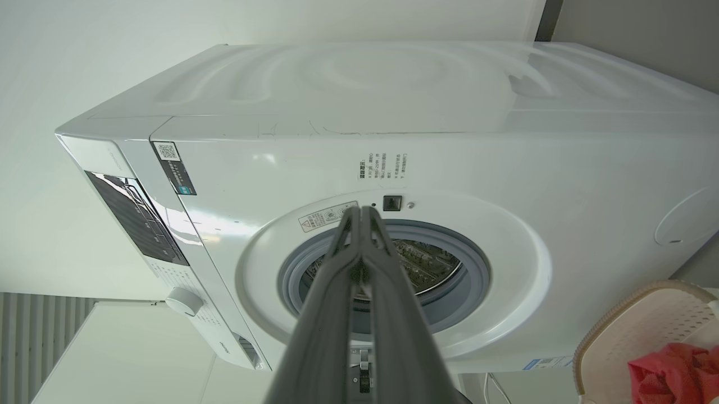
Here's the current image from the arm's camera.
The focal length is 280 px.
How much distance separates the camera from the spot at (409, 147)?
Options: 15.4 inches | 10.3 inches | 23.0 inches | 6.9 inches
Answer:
10.3 inches
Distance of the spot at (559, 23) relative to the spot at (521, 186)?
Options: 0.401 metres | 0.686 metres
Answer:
0.686 metres
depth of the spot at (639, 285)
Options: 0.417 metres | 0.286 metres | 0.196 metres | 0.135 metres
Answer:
0.417 metres
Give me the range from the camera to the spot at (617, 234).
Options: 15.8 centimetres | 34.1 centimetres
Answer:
34.1 centimetres
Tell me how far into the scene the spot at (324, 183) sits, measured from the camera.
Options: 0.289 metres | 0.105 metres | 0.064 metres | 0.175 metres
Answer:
0.289 metres
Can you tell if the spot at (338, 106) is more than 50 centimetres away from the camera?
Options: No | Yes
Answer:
No
